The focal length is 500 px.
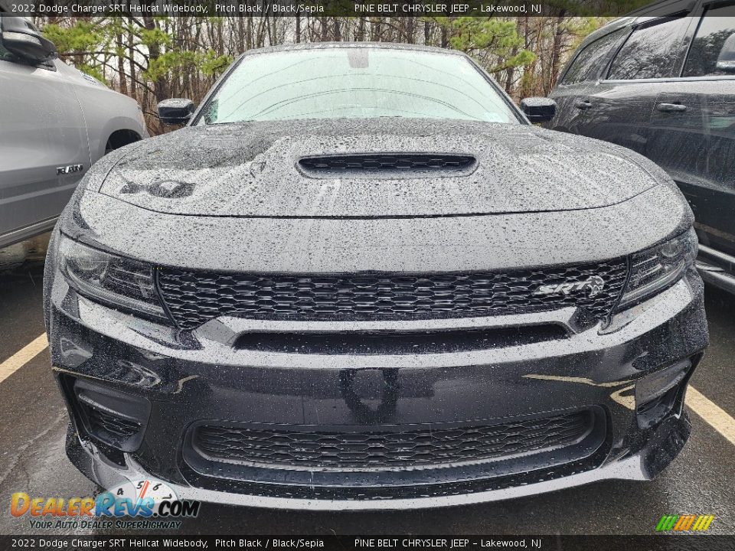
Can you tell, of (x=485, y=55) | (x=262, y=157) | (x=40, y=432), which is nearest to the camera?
(x=262, y=157)

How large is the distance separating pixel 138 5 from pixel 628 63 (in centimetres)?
937

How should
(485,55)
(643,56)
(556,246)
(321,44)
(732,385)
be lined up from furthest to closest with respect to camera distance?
(485,55) > (643,56) > (321,44) > (732,385) > (556,246)

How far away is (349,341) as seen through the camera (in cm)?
115

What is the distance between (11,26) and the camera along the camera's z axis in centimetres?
286

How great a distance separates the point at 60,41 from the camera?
306 inches

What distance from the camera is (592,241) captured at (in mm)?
1199

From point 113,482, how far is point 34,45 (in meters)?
2.75

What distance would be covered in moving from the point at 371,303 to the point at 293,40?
14604mm

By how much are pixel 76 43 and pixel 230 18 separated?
20.5 feet

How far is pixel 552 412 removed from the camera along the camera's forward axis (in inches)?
47.1

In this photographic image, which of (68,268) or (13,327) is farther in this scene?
(13,327)

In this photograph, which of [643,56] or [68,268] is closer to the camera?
[68,268]

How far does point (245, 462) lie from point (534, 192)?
100cm

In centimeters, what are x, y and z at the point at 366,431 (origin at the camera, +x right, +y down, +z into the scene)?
(0, 36, 116)

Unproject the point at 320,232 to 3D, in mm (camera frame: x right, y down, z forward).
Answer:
(-109, -100, 1162)

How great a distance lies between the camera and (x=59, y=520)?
4.97 ft

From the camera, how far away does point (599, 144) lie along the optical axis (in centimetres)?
182

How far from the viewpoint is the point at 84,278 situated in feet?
4.15

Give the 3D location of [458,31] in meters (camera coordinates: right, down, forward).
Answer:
(1.97, -5.26, 10.88)

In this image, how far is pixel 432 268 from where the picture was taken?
3.70ft

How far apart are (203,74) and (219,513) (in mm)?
9788

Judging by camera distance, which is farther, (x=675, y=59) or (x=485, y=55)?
(x=485, y=55)
